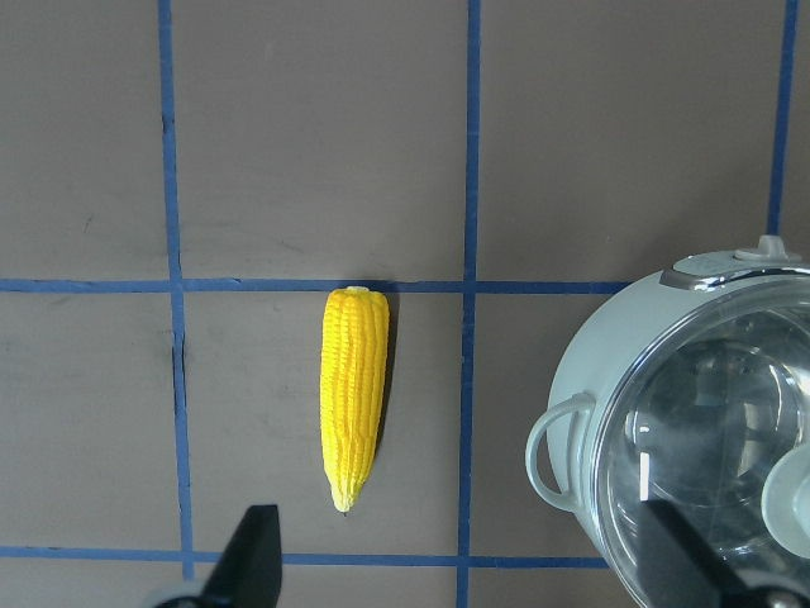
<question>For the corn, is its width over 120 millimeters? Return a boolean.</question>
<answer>False</answer>
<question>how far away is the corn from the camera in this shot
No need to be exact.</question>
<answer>About 442 millimeters</answer>
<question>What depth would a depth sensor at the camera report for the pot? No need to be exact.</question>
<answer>About 390 millimeters</answer>
